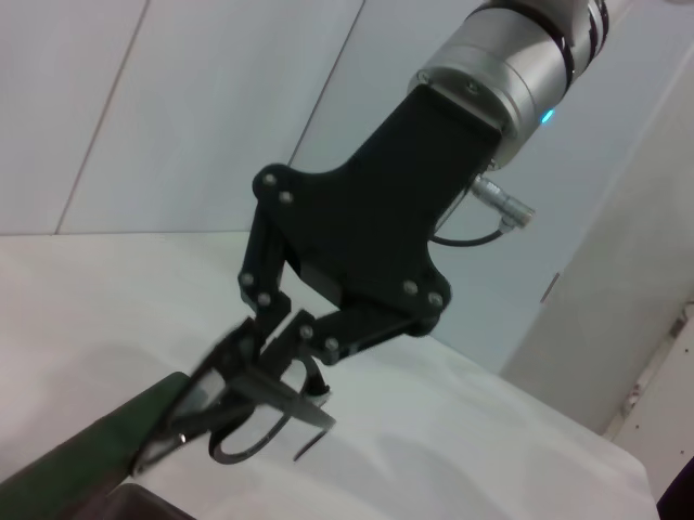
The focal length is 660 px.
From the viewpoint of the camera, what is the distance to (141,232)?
682 mm

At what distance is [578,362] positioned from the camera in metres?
1.641

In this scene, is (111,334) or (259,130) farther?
(259,130)

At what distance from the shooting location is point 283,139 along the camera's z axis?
33.89 inches

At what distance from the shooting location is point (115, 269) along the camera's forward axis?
22.45 inches

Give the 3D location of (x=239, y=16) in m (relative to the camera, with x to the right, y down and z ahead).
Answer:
(-0.098, -0.240, 0.647)

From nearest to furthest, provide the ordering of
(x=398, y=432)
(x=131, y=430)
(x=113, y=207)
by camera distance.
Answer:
(x=131, y=430)
(x=398, y=432)
(x=113, y=207)

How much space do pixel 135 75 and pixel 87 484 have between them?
42.7 centimetres

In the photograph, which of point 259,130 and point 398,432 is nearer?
point 398,432

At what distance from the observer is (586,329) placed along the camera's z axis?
63.59 inches

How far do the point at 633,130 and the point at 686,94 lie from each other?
85.8 cm

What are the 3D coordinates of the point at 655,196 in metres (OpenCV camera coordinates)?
(0.726, -0.154, 1.536)

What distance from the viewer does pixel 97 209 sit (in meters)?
0.601

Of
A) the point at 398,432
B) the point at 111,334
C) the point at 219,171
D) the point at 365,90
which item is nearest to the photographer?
the point at 111,334

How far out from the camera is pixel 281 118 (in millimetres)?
830

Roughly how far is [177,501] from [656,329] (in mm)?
1582

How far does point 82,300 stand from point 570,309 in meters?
1.326

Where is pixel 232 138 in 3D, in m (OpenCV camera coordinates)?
(-0.122, -0.142, 0.749)

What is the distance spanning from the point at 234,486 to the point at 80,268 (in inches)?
10.03

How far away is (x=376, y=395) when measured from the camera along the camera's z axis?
1.954ft

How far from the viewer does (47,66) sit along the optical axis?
475mm

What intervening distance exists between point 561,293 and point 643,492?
3.025 ft

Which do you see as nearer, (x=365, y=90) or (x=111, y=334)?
(x=111, y=334)
